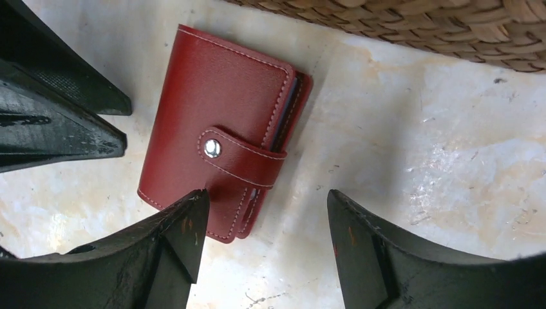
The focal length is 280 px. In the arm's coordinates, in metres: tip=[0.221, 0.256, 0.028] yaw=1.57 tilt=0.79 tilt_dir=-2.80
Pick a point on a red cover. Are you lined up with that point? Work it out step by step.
Red cover: at (228, 86)
Where the gripper would land if lowered vertically: (267, 193)
Error right in the picture ≈ -0.016 m
Error up in the picture ≈ 0.056 m
Picture right, in the arm's axes = (cos(yaw), sin(yaw)) = (cos(1.57), sin(1.57)) = (0.001, 1.000)
Picture up, in the arm's axes = (-sin(yaw), cos(yaw)) = (-1.000, 0.001)
Move = error right × picture right + error up × picture up = -0.016 × (0.001, 1.000) + 0.056 × (-1.000, 0.001) = (-0.056, -0.016) m
Goal = tip + move = (0.221, 0.256) + (-0.056, -0.016) = (0.165, 0.240) m
Distance to move = √((-0.056)² + (-0.016)²) = 0.058 m
Lined up (within 0.02 m)? 0.058 ≥ 0.02, so no
